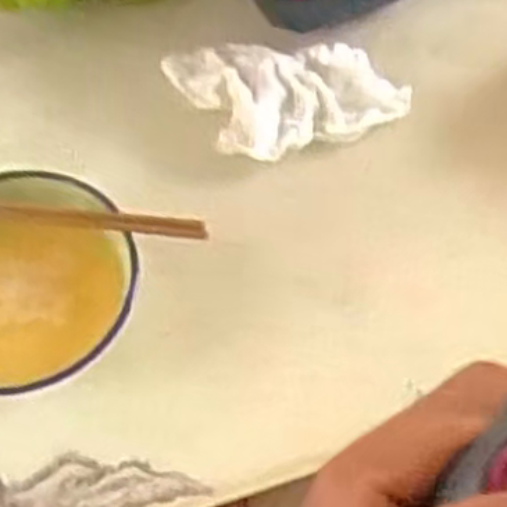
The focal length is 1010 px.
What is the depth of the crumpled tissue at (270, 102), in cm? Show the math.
Opposite edges: (179, 94), (411, 89)
Real size ≈ 19.0 cm
Apparent size = √((411 − 179)² + (94 − 89)²) = 232 px
Depth = focal length × real size ÷ apparent size = 1010 × 19.0 ÷ 232 = 82.7 cm
